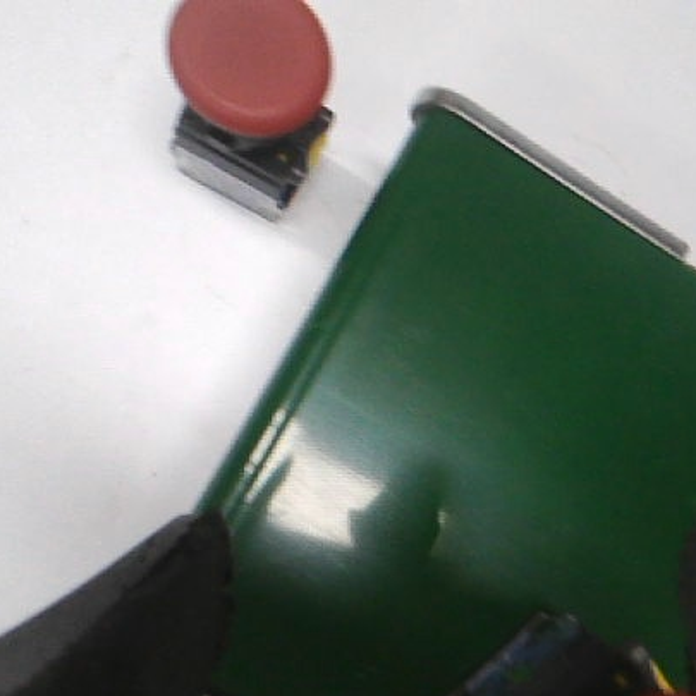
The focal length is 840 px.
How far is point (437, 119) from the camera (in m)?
0.218
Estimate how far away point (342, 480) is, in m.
0.201
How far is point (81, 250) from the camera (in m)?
0.258
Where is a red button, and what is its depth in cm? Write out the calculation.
Pixel: (246, 59)
Opposite edges: (172, 68), (330, 68)
Size in the image = 330 - 172 = 158 px
Real size ~ 3.7 cm
Depth = focal length * real size / size in the image = 840 * 3.7 / 158 = 19.7 cm
